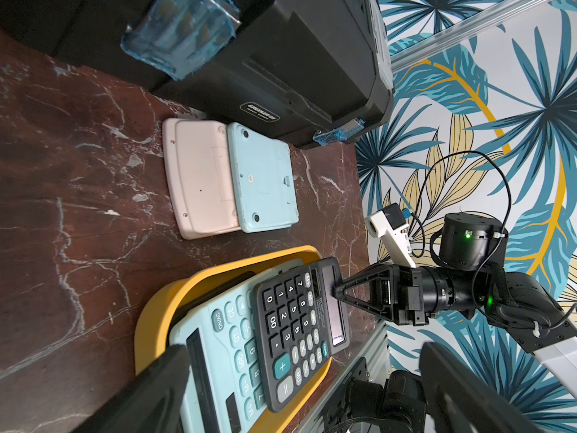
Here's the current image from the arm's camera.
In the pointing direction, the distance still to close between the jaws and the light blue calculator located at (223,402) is 51 millimeters.
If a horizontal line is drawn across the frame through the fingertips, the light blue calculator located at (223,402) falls below it.
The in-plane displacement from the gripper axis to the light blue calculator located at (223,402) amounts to 67 millimeters to the left and 132 millimeters down.
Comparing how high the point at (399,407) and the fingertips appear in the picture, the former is lower.
